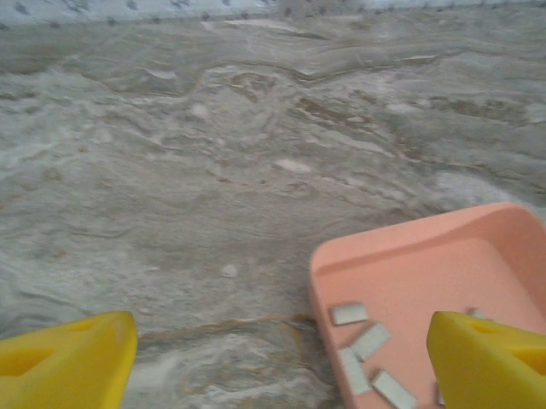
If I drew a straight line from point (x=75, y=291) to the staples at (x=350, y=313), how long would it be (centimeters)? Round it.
19 cm
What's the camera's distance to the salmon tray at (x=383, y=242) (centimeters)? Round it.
24 cm
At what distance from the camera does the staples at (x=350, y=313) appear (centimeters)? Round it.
23 cm
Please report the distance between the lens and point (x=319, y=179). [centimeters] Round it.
30 cm
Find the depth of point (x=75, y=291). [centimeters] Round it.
22 cm
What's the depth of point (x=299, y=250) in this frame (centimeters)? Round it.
26 cm
